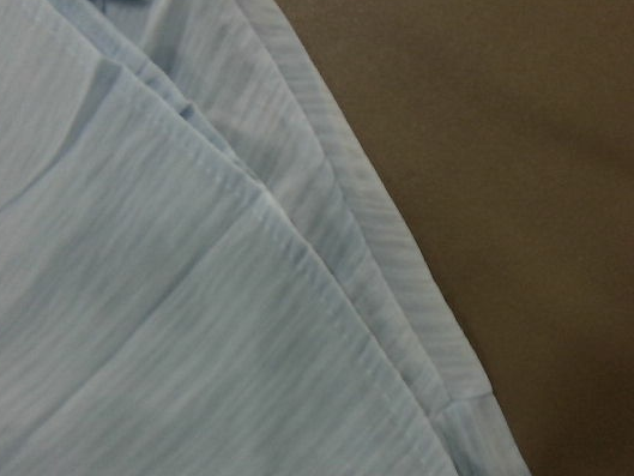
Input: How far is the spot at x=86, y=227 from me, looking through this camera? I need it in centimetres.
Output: About 17.7 cm
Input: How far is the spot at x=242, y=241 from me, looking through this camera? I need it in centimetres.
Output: About 16.4 cm
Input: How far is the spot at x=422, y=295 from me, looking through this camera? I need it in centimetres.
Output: About 15.1 cm
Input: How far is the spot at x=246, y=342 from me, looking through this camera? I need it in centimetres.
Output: About 16.2 cm
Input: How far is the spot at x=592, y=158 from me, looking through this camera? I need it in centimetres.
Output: About 14.3 cm
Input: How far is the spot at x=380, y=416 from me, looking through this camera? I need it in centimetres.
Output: About 15.2 cm
